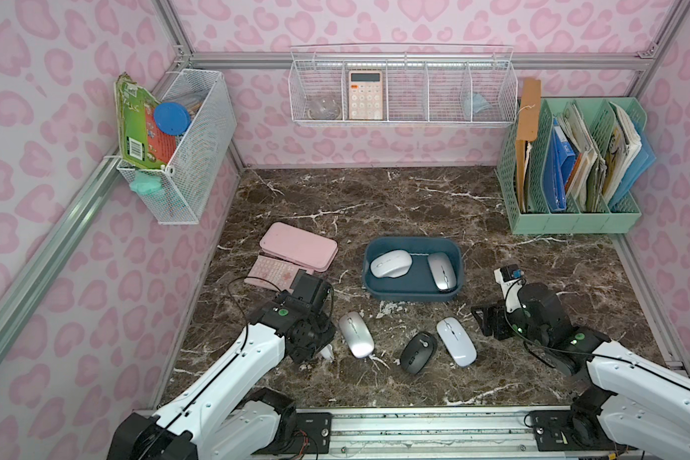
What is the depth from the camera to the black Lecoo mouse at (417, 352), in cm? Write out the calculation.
Edges: (406, 371), (428, 332)
Physical size ≈ 9.5 cm
Size in pixels = √((428 - 406)² + (371 - 332)²) = 45 px
Focal length ≈ 370 px
Distance = focal length · physical size / size in pixels = 370 · 9.5 / 45 = 78.1 cm
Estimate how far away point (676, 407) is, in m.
0.479
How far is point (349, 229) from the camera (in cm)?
107.5
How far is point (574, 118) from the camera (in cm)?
97.6
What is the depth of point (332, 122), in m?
0.963
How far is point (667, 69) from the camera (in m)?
0.933
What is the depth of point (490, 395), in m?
0.798
